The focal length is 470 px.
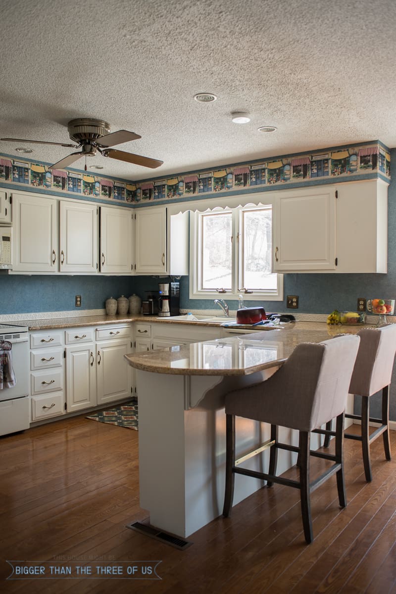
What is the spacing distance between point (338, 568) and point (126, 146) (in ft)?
11.4

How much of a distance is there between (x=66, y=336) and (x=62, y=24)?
2.79 m

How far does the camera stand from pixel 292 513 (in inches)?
101

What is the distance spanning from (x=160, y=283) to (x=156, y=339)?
98 centimetres

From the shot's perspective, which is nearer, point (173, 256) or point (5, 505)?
point (5, 505)

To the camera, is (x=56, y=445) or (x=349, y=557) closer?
(x=349, y=557)

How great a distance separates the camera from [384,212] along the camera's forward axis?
4.06 metres

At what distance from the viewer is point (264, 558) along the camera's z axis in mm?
2119

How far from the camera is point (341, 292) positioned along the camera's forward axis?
430cm

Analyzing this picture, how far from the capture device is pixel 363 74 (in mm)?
2662

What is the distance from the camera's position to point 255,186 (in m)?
4.61

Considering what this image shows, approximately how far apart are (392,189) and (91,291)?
3.29 m

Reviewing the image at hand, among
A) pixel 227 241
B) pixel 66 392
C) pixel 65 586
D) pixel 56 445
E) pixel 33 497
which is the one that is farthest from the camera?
pixel 227 241

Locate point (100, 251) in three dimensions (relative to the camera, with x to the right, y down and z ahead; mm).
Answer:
(-1049, -491, 5074)

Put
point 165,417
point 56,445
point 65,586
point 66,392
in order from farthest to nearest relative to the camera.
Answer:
1. point 66,392
2. point 56,445
3. point 165,417
4. point 65,586

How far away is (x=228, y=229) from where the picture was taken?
16.9 ft

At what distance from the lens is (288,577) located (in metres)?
1.99

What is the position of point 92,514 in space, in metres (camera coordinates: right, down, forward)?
(-0.57, 1.18, 2.56)

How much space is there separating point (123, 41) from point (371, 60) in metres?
1.30

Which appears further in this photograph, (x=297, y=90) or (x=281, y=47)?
(x=297, y=90)

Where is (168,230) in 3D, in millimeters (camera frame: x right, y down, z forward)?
(-325, -738, 5195)

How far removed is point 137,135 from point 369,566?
2510 mm

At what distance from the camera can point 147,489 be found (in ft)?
7.86
